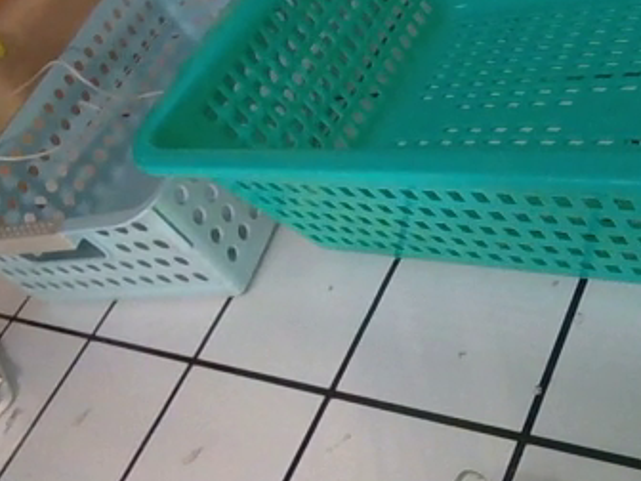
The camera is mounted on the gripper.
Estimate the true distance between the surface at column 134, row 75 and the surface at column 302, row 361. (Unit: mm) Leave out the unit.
342
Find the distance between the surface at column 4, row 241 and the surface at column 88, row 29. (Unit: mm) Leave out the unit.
228
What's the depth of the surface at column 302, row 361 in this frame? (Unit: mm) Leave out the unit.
367
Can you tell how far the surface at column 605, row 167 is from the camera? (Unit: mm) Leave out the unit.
201
